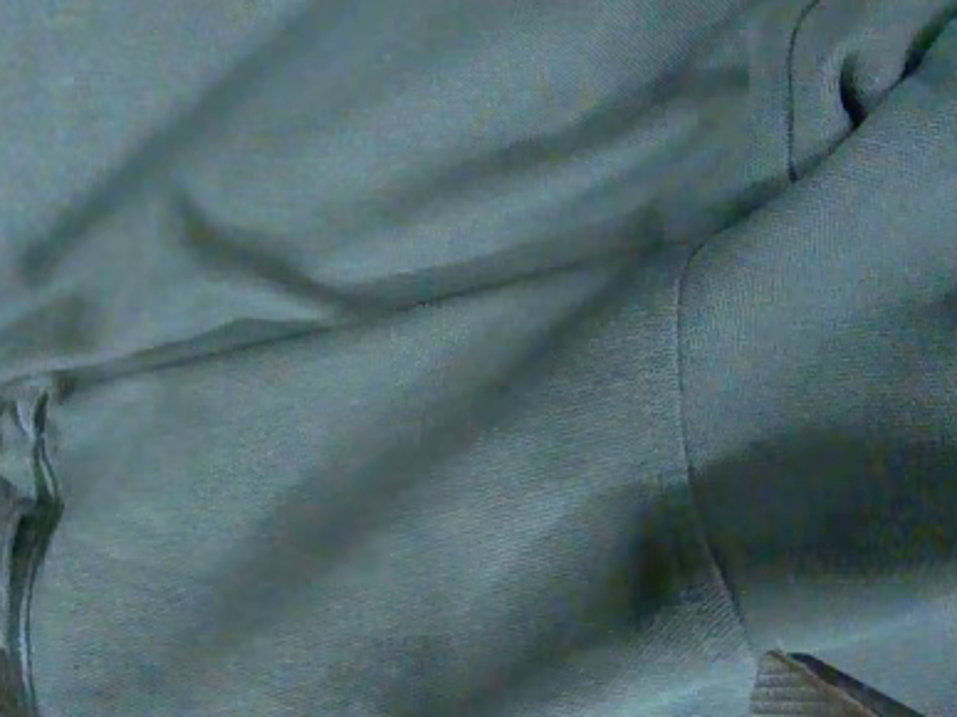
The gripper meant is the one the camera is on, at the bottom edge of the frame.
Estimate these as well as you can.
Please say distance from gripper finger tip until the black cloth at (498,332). 11.6 cm
